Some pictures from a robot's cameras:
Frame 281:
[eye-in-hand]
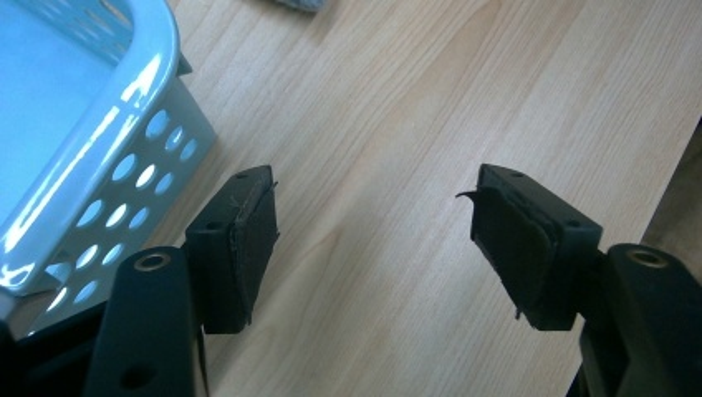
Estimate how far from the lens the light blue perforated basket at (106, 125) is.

about 7.4 centimeters

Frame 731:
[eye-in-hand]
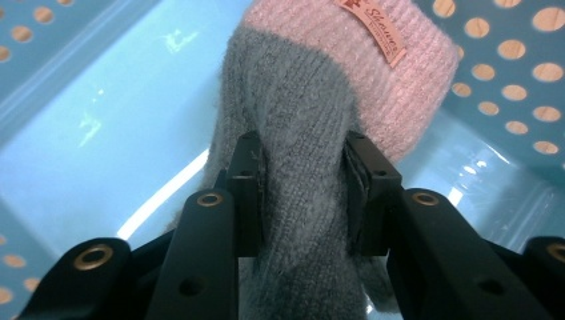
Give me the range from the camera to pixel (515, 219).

about 14.8 centimeters

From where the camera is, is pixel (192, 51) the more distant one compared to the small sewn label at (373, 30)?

yes

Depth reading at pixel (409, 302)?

about 6.6 centimeters

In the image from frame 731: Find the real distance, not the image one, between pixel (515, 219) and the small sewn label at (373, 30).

about 12.5 centimeters

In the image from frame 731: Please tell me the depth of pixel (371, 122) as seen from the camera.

about 11.0 centimeters

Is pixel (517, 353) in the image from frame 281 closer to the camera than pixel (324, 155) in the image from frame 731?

no

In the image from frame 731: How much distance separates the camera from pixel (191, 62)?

about 17.5 centimeters

